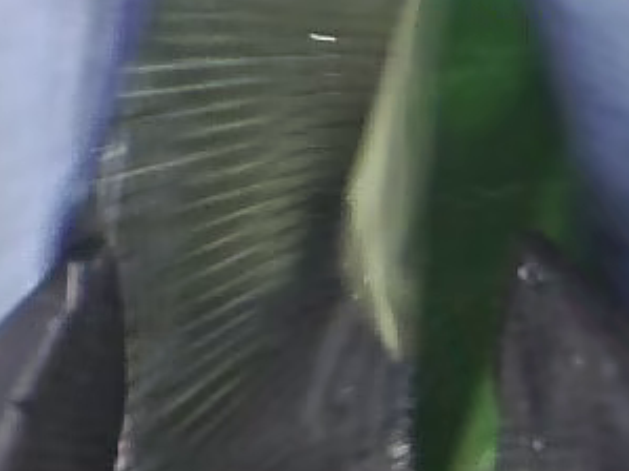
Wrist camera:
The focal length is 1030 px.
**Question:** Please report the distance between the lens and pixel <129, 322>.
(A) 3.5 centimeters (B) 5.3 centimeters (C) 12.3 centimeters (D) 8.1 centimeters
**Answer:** (C)

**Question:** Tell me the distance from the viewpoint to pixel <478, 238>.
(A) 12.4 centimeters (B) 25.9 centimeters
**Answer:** (A)

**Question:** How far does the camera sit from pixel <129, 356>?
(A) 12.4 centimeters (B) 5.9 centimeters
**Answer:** (A)

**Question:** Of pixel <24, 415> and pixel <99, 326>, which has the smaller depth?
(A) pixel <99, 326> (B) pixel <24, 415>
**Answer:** (B)

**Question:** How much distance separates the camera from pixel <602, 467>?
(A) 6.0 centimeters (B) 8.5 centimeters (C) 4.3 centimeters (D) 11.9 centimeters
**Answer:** (B)

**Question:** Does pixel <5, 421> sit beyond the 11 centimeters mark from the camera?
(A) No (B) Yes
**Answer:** (A)

